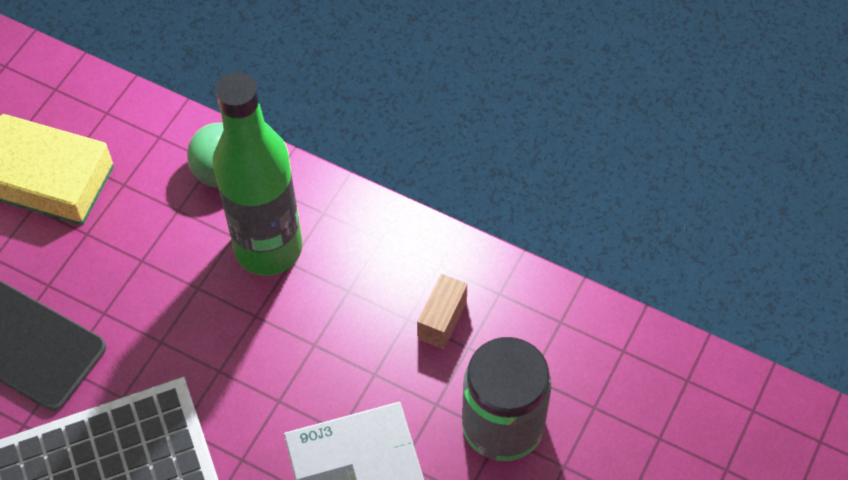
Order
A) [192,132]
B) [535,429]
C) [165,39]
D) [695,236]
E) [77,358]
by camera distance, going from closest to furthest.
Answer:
[535,429] → [77,358] → [192,132] → [695,236] → [165,39]

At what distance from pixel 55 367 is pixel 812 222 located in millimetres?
1345

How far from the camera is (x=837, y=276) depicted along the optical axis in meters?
2.134

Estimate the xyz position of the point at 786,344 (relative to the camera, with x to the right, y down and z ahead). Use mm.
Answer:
(525, 151, 2079)

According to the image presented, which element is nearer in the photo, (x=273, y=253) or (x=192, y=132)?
(x=273, y=253)

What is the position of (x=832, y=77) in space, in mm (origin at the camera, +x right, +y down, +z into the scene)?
(659, -262, 2316)

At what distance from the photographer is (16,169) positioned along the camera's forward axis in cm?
124.8

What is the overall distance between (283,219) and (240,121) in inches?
5.22

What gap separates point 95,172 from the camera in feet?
4.118

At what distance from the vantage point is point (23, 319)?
1208mm

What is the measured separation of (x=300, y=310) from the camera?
1.219 metres

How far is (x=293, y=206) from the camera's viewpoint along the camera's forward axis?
3.873ft

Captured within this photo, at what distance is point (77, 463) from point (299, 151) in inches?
13.61

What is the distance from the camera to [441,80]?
232.0 centimetres

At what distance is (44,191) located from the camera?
123.7 cm

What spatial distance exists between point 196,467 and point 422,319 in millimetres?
216

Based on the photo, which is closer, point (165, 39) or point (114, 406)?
point (114, 406)
